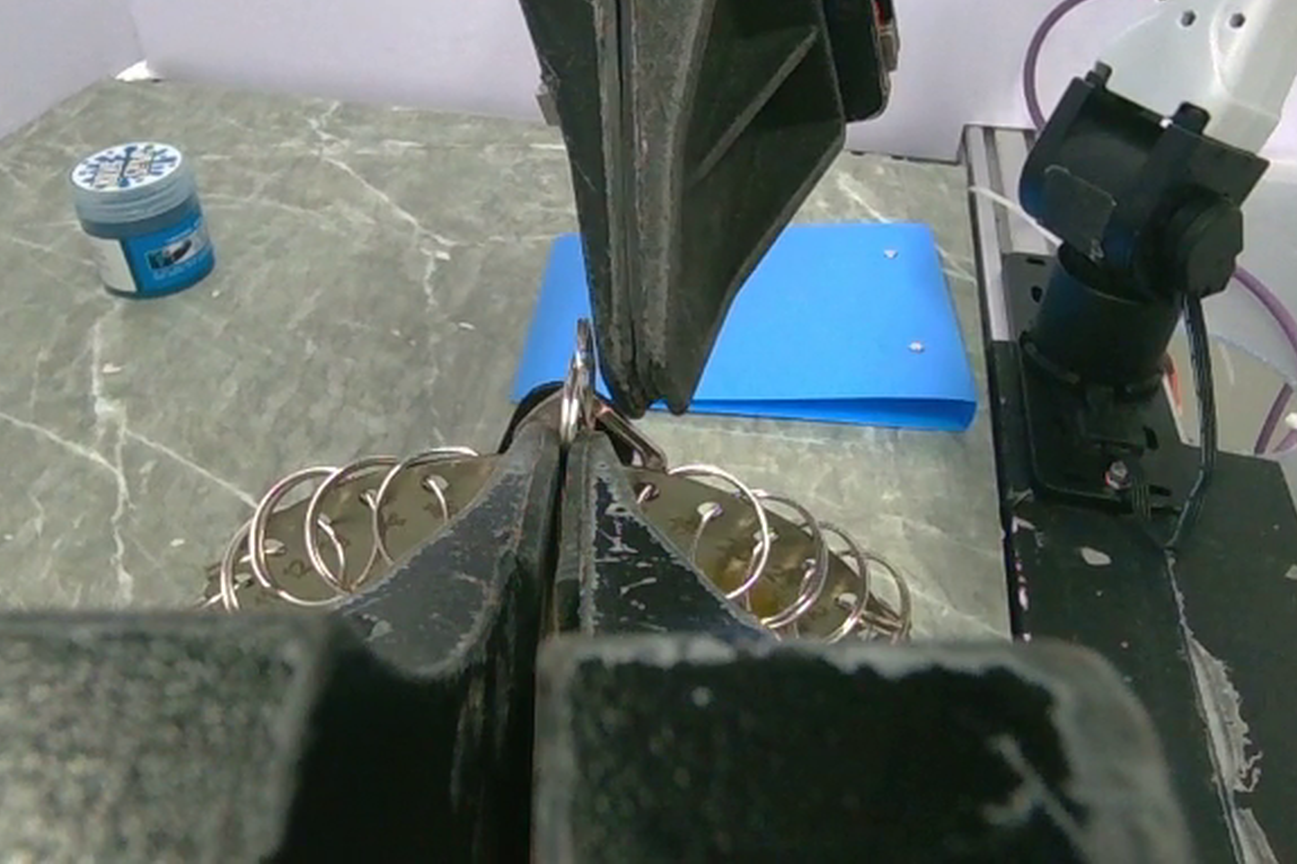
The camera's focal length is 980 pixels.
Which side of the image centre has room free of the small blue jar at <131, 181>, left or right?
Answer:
Right
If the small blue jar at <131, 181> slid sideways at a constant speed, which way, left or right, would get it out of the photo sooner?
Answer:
Left
